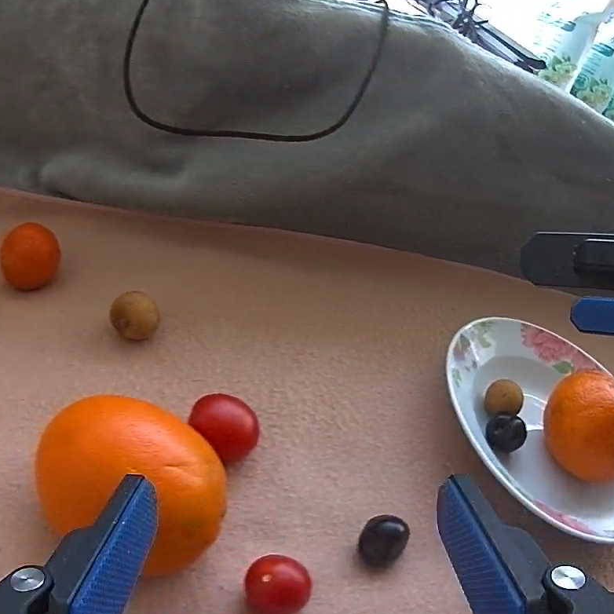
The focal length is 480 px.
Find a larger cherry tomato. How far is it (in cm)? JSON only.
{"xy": [223, 426], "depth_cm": 20.8}
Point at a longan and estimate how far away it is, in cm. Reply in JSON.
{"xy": [135, 314], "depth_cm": 24.5}
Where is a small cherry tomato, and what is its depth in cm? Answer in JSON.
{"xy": [278, 585], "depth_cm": 15.9}
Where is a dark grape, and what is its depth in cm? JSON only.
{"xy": [382, 540], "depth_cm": 19.0}
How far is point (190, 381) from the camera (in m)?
0.25
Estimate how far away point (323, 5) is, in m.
0.26
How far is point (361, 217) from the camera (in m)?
0.34
